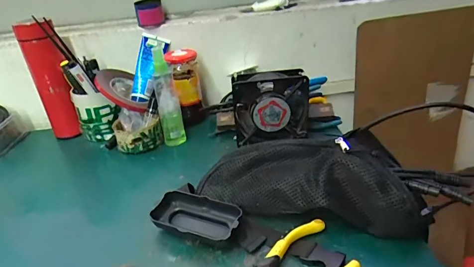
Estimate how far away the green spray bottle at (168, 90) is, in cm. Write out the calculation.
Endpoints: (156, 46), (176, 146)
Real size ≈ 17.8 cm
Apparent size = √((176 − 156)² + (146 − 46)²) = 102 px
Focal length ≈ 340 px
Depth = focal length × real size ÷ apparent size = 340 × 17.8 ÷ 102 = 59.3 cm
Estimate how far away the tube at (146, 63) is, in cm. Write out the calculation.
Endpoints: (156, 36), (140, 102)
Real size ≈ 13.1 cm
Apparent size = √((156 − 140)² + (102 − 36)²) = 68 px
Depth = focal length × real size ÷ apparent size = 340 × 13.1 ÷ 68 = 65.5 cm
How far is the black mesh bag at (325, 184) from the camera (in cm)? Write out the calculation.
Endpoints: (200, 180), (427, 222)
Real size ≈ 28.2 cm
Apparent size = √((427 − 200)² + (222 − 180)²) = 231 px
Depth = focal length × real size ÷ apparent size = 340 × 28.2 ÷ 231 = 41.5 cm
